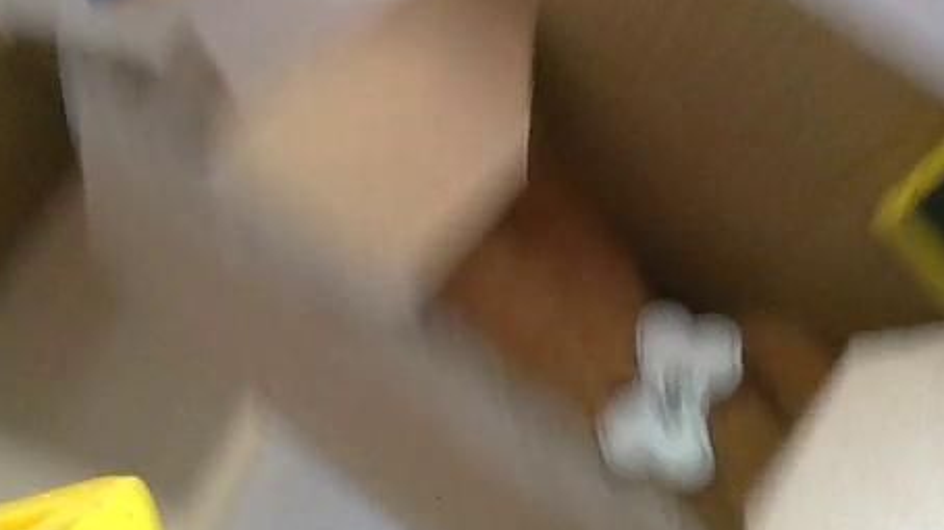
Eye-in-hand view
> If the camera panned left, would the box located at column 718, row 111's distance from the centre of the view grow?
yes
> Of left or right, which half of the picture contains the part of the box located at column 718, row 111?
right
> Suppose a fan blew on the tag located at column 670, row 393 from the side that faces away from the centre of the picture. Which way would it get pushed, right or left?
left
